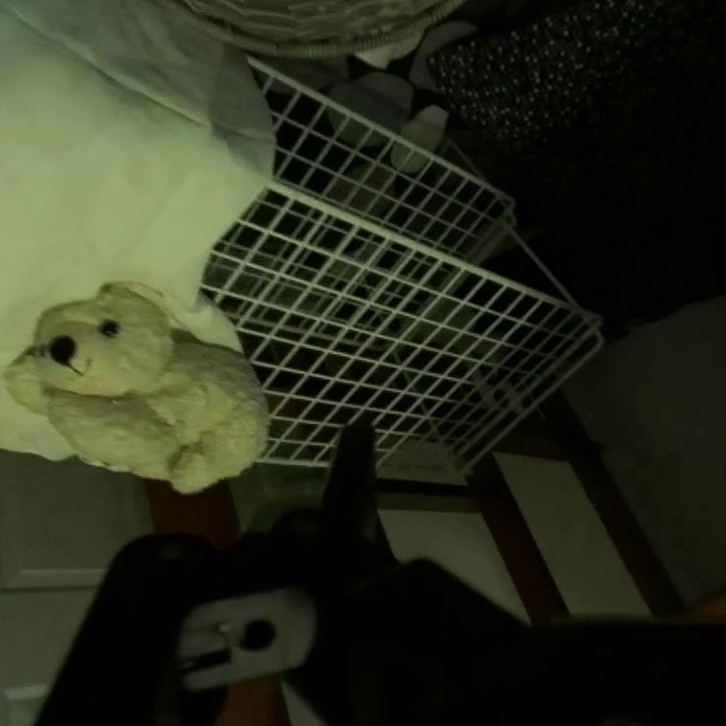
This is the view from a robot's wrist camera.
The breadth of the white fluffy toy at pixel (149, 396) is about 0.100m.
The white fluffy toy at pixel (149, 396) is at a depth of 0.435m.
